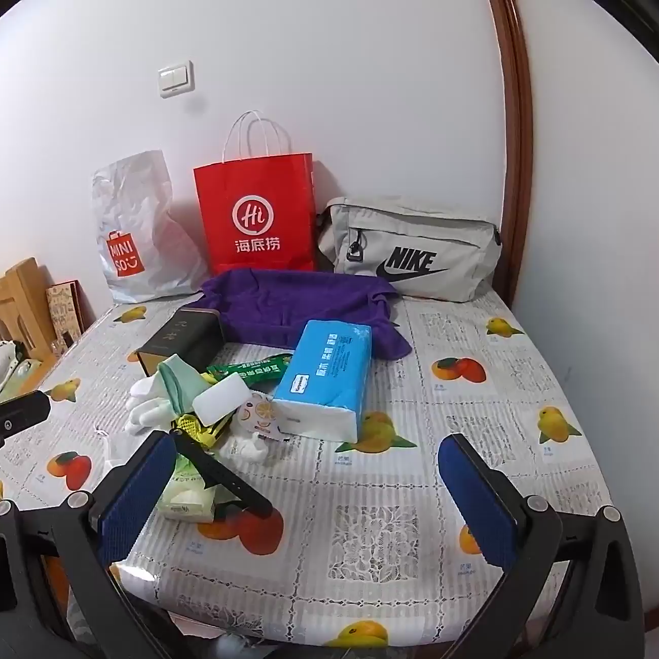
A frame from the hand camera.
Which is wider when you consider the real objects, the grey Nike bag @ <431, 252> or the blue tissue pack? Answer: The grey Nike bag.
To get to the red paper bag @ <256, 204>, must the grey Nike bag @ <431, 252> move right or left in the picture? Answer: Left.
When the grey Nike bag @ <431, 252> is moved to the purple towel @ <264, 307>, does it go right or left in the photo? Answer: Left.
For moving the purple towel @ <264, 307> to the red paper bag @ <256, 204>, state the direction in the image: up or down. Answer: Up.
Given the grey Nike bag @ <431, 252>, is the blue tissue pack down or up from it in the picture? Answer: Down.
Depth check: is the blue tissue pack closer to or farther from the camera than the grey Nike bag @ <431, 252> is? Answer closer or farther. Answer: Closer.
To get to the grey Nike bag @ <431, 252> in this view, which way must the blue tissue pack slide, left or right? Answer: Right.
